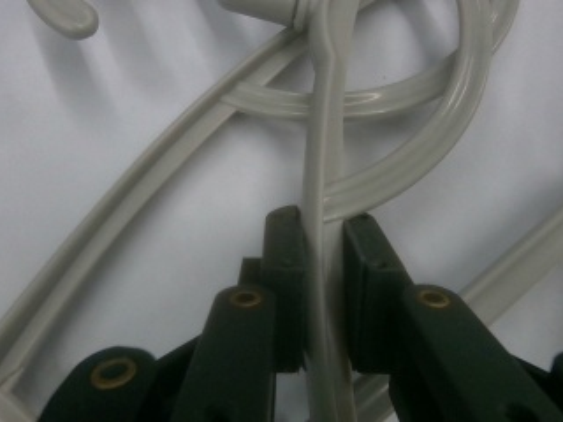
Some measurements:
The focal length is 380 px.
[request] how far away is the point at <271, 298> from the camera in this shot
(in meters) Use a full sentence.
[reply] The point at <271, 298> has a depth from the camera of 0.067 meters.
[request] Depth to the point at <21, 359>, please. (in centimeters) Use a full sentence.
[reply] The point at <21, 359> lies at roughly 9.3 centimeters from the camera.
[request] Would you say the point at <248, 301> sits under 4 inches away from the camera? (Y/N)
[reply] Y.
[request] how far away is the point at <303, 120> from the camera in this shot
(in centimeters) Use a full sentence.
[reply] From the viewpoint of this photo, the point at <303, 120> is 11.5 centimeters away.
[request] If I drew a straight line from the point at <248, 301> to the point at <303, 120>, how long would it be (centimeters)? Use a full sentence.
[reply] The straight-line distance between the point at <248, 301> and the point at <303, 120> is 6.5 centimeters.
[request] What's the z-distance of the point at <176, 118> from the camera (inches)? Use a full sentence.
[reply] From where the picture was taken, the point at <176, 118> is about 4.8 inches away.
